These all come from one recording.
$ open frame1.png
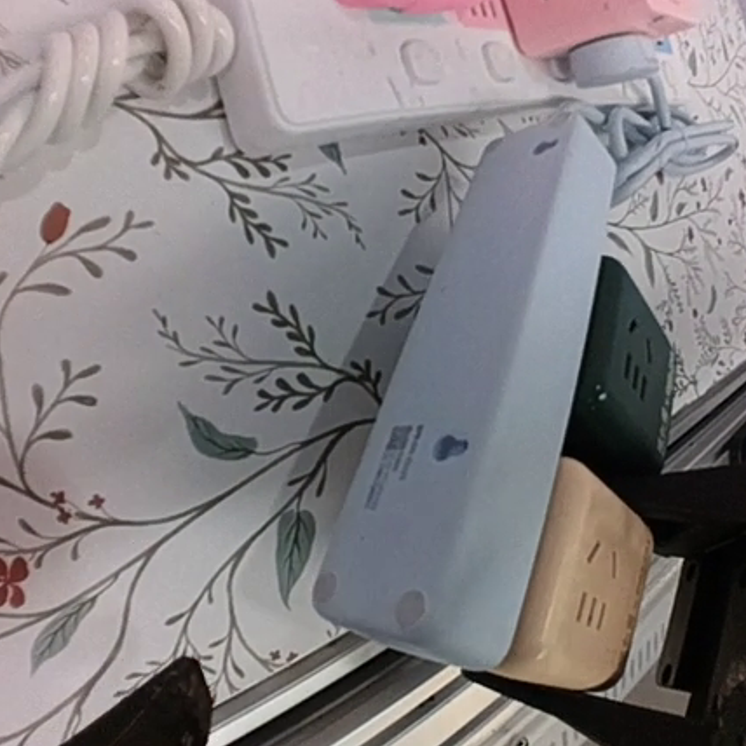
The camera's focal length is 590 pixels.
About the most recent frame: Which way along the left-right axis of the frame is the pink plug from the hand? right
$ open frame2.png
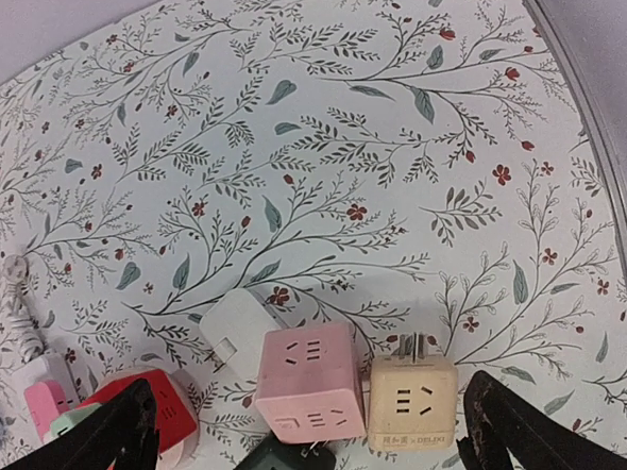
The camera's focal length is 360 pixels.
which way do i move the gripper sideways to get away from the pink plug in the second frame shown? right
